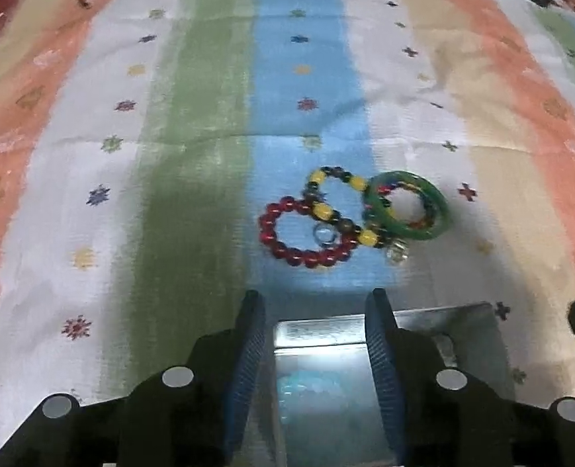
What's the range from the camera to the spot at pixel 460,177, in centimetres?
35.6
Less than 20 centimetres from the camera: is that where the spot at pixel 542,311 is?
No
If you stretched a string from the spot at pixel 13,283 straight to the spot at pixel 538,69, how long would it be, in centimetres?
67.6
